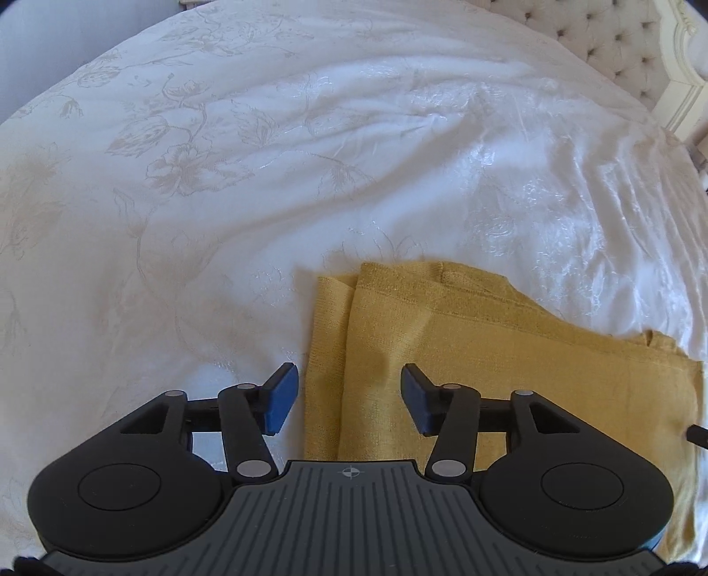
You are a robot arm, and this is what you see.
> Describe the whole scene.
A black gripper with blue fingertips is held above a bed with a shiny white cover. A mustard-coloured piece of fabric lies on the bed beneath it. Part of a tufted, pale panel with a white frame shows in the top right corner.
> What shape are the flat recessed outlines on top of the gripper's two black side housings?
Round, like ovals from this angle
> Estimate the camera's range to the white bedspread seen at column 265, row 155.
9.6 in
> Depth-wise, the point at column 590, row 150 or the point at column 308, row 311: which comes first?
The point at column 308, row 311
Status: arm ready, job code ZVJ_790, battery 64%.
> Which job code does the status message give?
The job code is ZVJ_790.
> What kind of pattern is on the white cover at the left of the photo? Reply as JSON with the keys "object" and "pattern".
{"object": "white cover", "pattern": "floral"}
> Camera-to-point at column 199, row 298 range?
7.1 in
